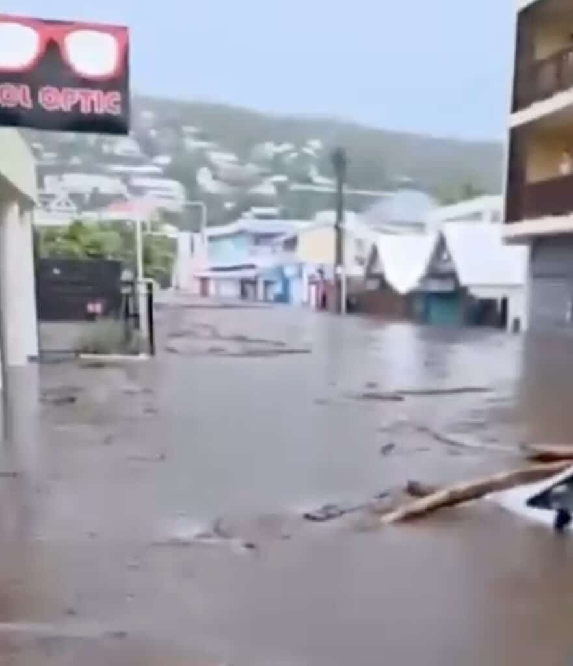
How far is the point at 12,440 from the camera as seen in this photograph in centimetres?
705

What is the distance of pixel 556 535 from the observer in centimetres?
443

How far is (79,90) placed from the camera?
6.72 meters

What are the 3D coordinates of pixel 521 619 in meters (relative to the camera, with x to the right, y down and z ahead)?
(0.70, 0.85, 3.38)

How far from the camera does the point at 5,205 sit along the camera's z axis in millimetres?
12344

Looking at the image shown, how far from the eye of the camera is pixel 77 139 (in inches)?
405

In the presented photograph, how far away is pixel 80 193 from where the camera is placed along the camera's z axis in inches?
954

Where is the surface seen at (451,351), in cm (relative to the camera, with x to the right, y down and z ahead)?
(239, 27, 1655)

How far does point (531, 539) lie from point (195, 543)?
4.23 feet

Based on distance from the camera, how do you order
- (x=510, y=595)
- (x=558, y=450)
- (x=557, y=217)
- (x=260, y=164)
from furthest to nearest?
1. (x=260, y=164)
2. (x=557, y=217)
3. (x=558, y=450)
4. (x=510, y=595)

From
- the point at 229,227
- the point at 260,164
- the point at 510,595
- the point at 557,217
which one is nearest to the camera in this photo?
the point at 510,595

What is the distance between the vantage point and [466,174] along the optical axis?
49.0m

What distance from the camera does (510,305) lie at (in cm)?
2739

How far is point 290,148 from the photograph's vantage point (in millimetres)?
40000

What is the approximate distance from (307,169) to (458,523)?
4484 cm

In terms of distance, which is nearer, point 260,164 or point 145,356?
point 145,356

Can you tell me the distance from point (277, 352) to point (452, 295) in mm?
15632

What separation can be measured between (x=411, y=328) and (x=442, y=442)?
682 inches

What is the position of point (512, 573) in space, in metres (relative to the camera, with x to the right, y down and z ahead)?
(0.78, 0.83, 3.93)

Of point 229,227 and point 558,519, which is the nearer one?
point 558,519

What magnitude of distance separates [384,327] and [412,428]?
16.8 m

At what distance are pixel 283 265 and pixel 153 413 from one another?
143ft

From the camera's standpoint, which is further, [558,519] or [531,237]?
[531,237]
